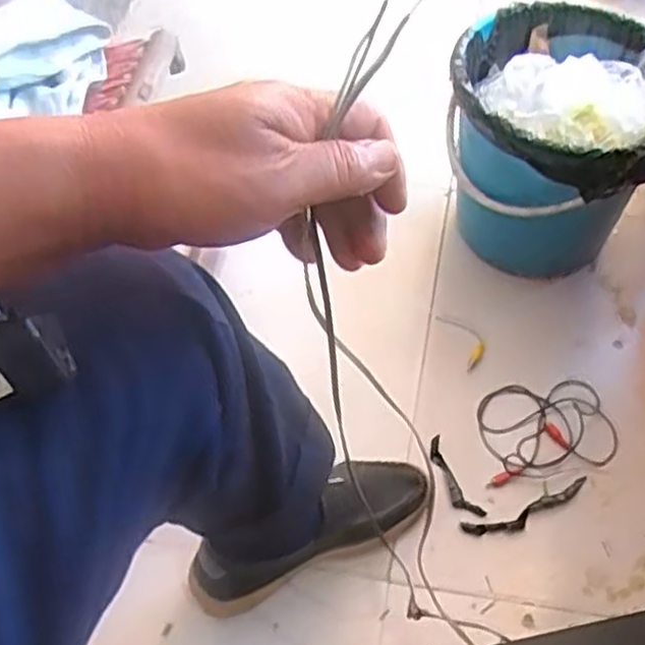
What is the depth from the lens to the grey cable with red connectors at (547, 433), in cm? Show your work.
Opposite edges: (481, 441), (609, 416)
Real span across the view ≈ 15.7 cm
Span in pixels = √((609 − 481)² + (441 − 416)²) = 130 px
Focal length ≈ 750 px
Depth = focal length × real span / span in pixels = 750 × 15.7 / 130 = 90.6 cm
